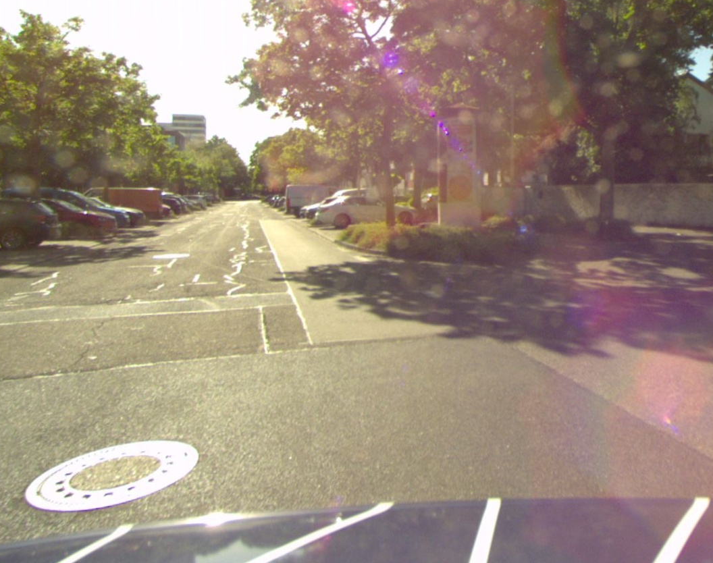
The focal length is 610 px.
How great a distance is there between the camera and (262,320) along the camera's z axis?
849 centimetres

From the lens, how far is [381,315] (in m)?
8.40

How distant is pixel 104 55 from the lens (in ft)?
81.7

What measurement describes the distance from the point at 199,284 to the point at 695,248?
1183 cm

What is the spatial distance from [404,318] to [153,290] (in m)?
5.19

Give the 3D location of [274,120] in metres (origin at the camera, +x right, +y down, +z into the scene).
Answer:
(-2.22, -4.68, 18.34)

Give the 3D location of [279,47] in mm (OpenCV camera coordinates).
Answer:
(-2018, -6524, 17321)

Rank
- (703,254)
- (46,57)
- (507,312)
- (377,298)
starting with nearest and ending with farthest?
(507,312)
(377,298)
(703,254)
(46,57)

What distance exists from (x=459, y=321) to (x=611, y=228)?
406 inches

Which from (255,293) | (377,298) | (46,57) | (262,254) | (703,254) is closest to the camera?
(377,298)

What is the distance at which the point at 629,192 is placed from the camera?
21.3 metres

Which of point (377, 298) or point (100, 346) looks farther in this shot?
point (377, 298)

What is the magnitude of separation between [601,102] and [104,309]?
1197 cm

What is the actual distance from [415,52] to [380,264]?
17.9 ft

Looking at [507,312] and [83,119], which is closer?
[507,312]

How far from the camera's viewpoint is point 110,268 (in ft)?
50.3

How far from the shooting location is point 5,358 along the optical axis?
7.28 meters

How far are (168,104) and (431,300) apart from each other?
19.6 metres

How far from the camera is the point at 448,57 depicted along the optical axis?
1377cm

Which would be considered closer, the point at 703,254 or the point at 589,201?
the point at 703,254

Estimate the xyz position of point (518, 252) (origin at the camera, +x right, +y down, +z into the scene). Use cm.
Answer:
(383, -64, 1397)

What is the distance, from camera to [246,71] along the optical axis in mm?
15631

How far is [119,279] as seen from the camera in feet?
43.4
